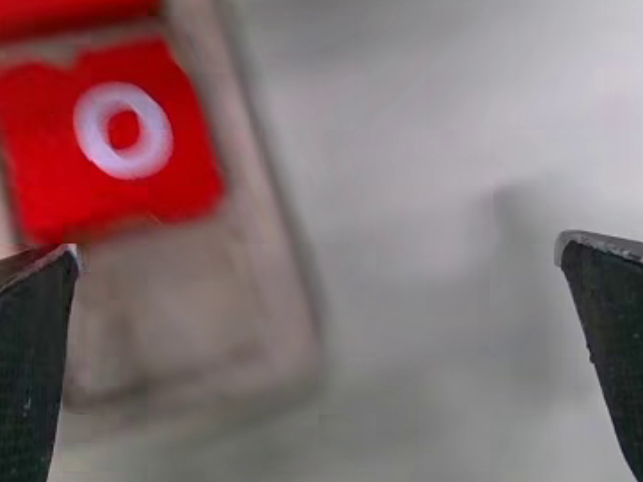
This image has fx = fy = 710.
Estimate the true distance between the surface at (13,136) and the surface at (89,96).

1.4 centimetres

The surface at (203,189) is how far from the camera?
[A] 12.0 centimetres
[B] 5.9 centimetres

A

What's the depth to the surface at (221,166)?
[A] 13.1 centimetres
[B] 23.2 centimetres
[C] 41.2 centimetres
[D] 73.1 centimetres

A

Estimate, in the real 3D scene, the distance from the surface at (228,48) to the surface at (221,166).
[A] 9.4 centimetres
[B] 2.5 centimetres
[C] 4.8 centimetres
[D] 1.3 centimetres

B

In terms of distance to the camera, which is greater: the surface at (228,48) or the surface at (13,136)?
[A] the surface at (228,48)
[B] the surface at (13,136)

A

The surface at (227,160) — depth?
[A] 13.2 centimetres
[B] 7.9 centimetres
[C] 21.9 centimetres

A

